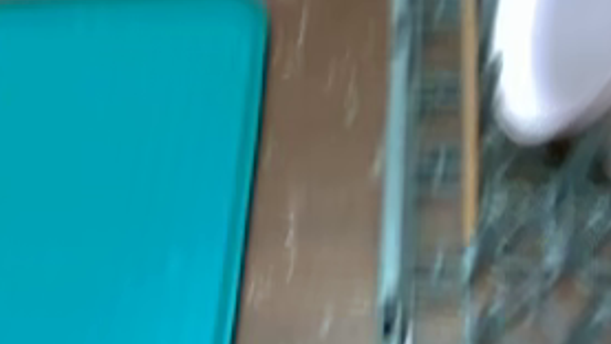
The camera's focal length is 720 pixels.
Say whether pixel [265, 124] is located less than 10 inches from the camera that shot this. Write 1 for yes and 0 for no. 0
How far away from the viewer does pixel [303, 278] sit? Somewhere near 50.7 centimetres.
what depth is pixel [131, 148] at It's roughly 57.4 centimetres from the lens.
